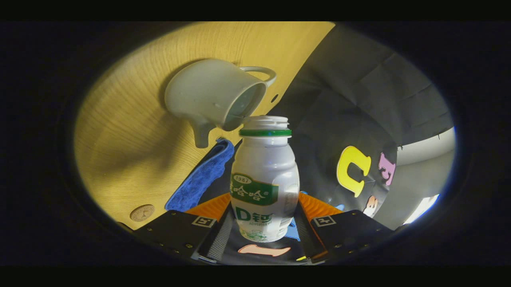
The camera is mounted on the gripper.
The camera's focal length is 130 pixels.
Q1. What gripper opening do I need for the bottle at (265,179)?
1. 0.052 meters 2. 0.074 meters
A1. 1

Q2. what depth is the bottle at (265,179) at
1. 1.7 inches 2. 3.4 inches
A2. 2

